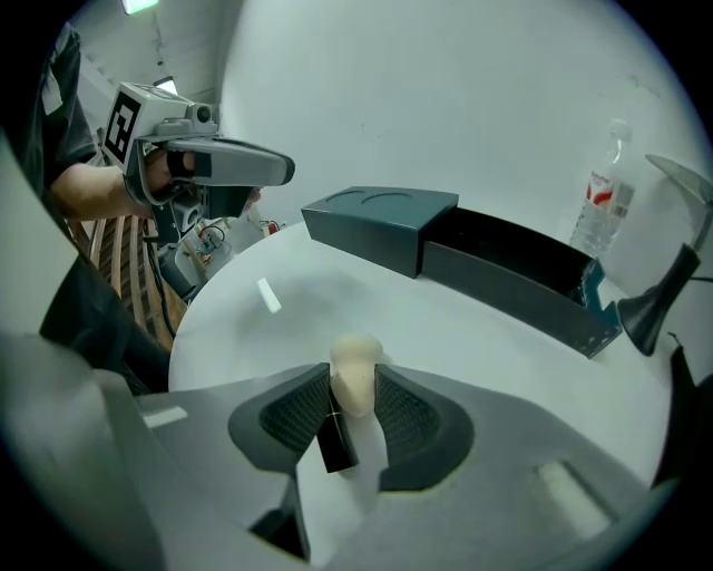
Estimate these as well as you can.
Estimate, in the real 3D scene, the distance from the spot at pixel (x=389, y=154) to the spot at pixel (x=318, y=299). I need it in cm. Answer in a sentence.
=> Measured in 3D, the distance from the spot at pixel (x=389, y=154) to the spot at pixel (x=318, y=299) is 40.6 centimeters.
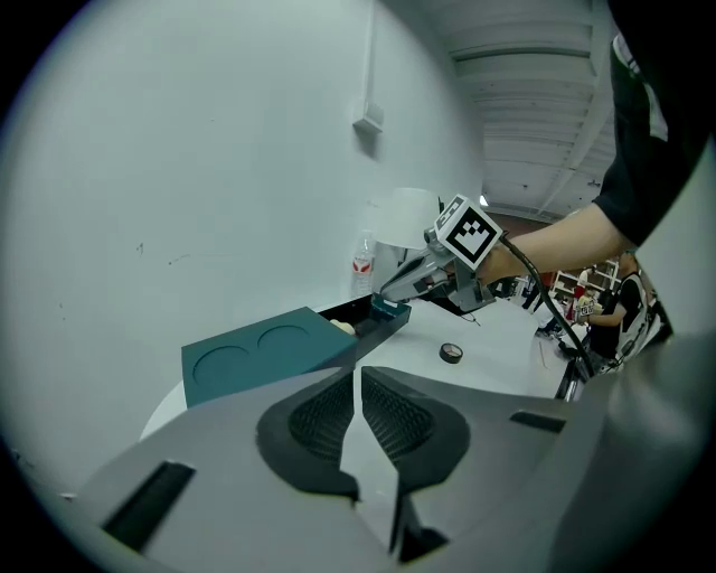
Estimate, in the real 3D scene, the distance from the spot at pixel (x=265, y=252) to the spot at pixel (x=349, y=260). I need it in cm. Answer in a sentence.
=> Measured in 3D, the distance from the spot at pixel (x=265, y=252) to the spot at pixel (x=349, y=260) is 25.3 centimeters.
